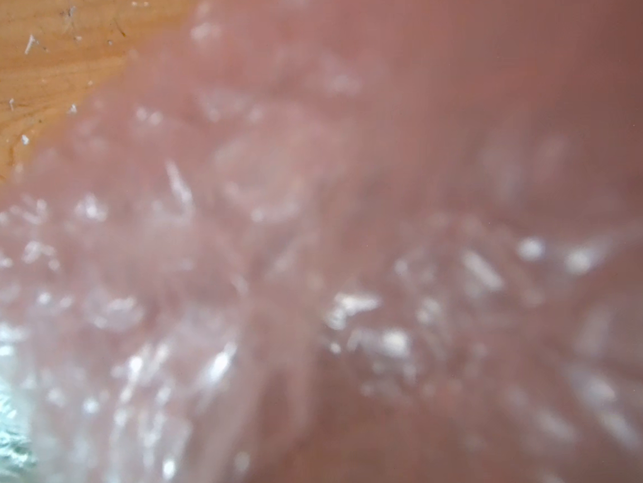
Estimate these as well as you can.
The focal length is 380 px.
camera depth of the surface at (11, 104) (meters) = 0.130
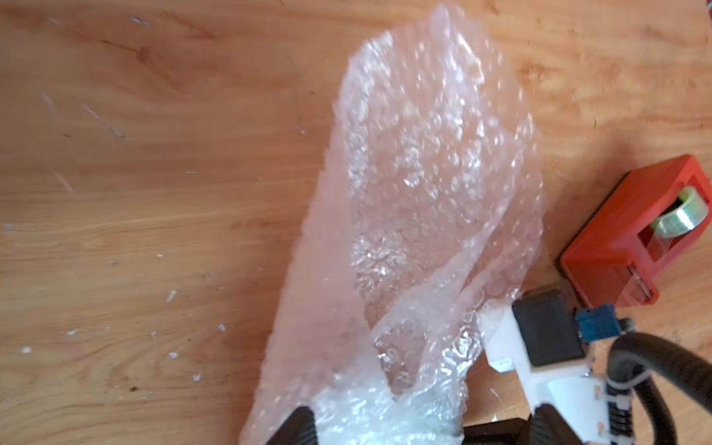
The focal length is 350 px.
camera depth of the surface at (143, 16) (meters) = 0.253
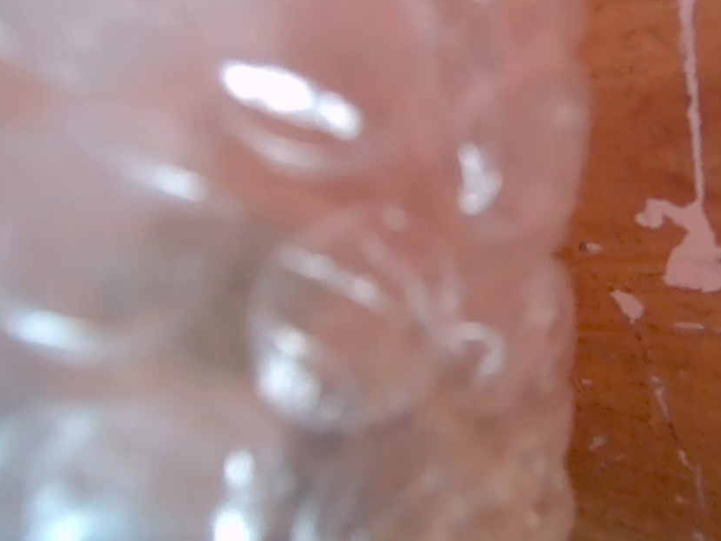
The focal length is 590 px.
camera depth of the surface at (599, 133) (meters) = 0.091
